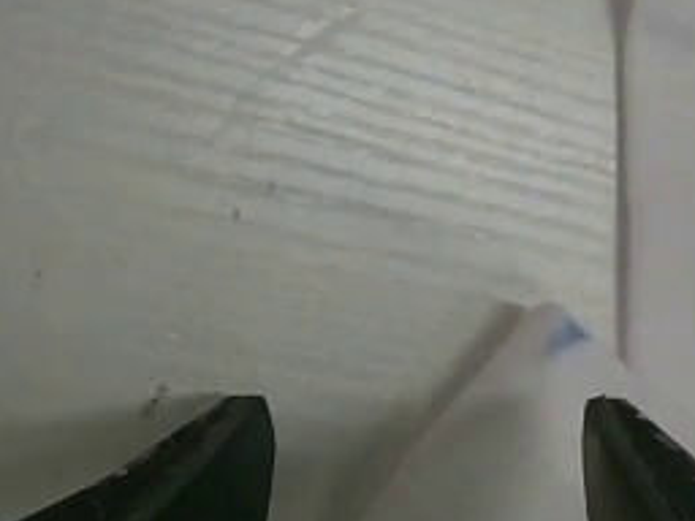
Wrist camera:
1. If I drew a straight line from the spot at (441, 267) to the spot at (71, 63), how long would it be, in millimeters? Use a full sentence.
distance from the spot at (441, 267) to the spot at (71, 63) is roughly 60 millimeters
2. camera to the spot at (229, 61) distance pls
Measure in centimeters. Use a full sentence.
The depth of the spot at (229, 61) is 15.3 centimeters.
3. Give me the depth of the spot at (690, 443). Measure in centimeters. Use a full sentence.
The spot at (690, 443) lies at roughly 17.8 centimeters from the camera.
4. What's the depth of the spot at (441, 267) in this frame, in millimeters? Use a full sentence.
The camera is separated from the spot at (441, 267) by 164 millimeters.
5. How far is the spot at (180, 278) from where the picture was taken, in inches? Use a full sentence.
From the viewpoint of this photo, the spot at (180, 278) is 6.0 inches away.
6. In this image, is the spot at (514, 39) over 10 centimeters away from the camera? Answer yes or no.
yes
